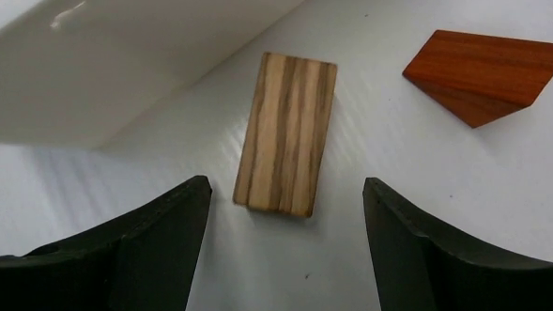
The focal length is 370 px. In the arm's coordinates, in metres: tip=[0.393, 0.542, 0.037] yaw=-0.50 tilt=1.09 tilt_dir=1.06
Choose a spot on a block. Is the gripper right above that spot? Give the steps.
Block: at (285, 136)
Going straight down, the gripper lands at: (284, 185)
Offset right in the image ≈ 0.001 m
Offset up in the image ≈ 0.017 m
Image right, in the arm's axes = (cos(yaw), sin(yaw)) = (cos(-0.50), sin(-0.50)) = (0.878, -0.479)
Image up, in the arm's axes = (-sin(yaw), cos(yaw)) = (0.479, 0.878)
Move = offset right × image right + offset up × image up = 0.001 × (0.878, -0.479) + 0.017 × (0.479, 0.878) = (0.009, 0.014) m
Target = tip + move = (0.393, 0.542) + (0.009, 0.014) = (0.402, 0.556) m
Length of the move = √(0.009² + 0.014²) = 0.017 m
Lined up (within 0.02 m)? 0.017 < 0.02, so yes
